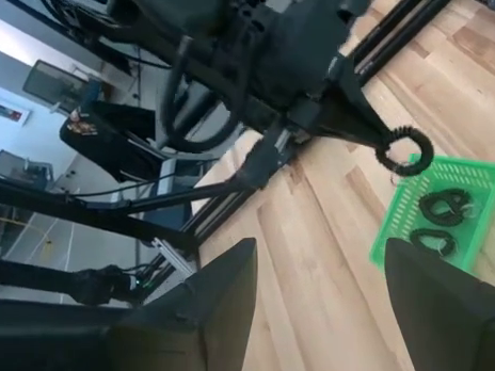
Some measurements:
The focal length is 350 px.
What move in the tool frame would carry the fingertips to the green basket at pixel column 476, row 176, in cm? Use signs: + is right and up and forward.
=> (20.7, -6.8, 29.2)
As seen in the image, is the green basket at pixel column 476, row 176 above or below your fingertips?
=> above
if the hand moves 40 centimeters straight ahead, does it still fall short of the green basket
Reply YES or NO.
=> NO
